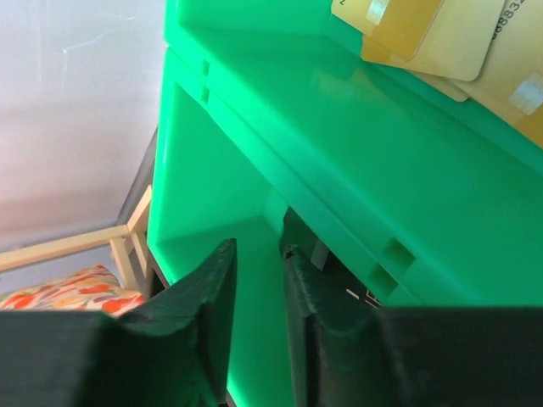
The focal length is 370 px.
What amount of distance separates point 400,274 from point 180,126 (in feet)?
0.376

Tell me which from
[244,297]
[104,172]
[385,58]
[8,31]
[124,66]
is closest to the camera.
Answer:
[385,58]

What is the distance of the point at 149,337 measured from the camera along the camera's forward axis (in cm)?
4.2

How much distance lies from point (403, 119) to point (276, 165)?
4.7cm

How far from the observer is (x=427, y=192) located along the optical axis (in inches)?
3.57

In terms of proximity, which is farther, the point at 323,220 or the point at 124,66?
the point at 124,66

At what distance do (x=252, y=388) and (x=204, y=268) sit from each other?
7.9 cm

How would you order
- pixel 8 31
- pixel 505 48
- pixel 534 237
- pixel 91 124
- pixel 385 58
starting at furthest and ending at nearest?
pixel 91 124, pixel 8 31, pixel 385 58, pixel 505 48, pixel 534 237

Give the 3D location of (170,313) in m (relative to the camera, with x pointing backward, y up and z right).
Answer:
(-0.078, -0.023, -0.021)

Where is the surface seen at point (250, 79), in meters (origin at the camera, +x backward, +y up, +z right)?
(-0.111, 0.038, -0.006)

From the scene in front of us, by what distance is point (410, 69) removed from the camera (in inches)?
5.55

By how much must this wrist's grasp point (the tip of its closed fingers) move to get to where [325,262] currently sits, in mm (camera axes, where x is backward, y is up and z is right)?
(-37, -10, 32)

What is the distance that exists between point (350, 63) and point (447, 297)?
10.8 centimetres

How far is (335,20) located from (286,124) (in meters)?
0.093

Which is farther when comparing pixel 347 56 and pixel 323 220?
pixel 347 56

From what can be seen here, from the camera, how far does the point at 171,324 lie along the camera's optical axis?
7.0 cm

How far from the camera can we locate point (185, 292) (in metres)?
0.092

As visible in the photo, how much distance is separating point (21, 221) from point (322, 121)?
0.501m

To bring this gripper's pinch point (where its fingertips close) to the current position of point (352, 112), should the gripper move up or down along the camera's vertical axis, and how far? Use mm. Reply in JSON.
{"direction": "up", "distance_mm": 48}

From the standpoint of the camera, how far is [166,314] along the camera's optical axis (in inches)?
3.01

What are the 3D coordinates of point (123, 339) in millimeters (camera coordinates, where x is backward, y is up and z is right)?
(-41, -16, -17)

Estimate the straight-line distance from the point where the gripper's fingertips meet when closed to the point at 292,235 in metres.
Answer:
0.067

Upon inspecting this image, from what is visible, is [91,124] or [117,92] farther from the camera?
[91,124]

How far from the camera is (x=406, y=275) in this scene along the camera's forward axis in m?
0.079

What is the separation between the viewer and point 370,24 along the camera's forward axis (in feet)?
0.488

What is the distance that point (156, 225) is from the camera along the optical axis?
0.646 ft

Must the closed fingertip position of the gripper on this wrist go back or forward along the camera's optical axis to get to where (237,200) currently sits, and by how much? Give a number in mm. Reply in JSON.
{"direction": "forward", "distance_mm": 63}
